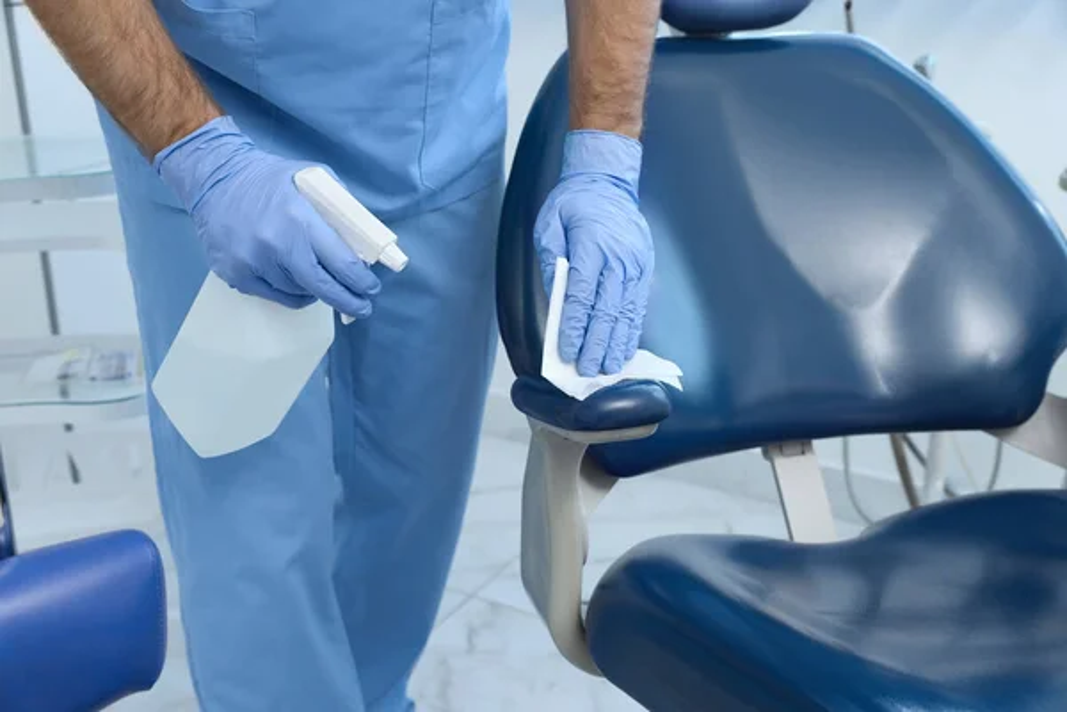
How far off is the white cleaning wipe from whoever took this picture? Answer: Looks like 4.4 feet.
What distance separates the blue latex glove at (598, 250) from the spot at (657, 63)? Answer: Close to 0.8 feet.
How far back from the lens is the blue latex glove at (598, 250)? Answer: The depth is 4.5 feet.
I'd like to know the distance between the spray bottle at (258, 339) and the spot at (285, 591). Answer: 0.9 feet or so.
dist the white cleaning wipe at (569, 371) to the white spray nozzle at (351, 221)? Answer: About 0.7 feet.
How far away does the spot at (762, 216) sit from the point where this was shot? Answer: Roughly 5.1 feet from the viewpoint.
